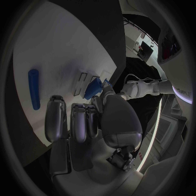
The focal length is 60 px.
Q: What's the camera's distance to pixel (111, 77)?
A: 36.0 centimetres
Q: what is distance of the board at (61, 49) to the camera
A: 5.7 centimetres
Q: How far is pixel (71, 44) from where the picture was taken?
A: 6.3 centimetres
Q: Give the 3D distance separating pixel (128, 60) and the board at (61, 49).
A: 141.4 centimetres
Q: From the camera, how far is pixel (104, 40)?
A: 10.6 centimetres
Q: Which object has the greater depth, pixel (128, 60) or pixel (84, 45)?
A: Pixel (128, 60)
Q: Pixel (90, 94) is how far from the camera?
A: 15.5 centimetres
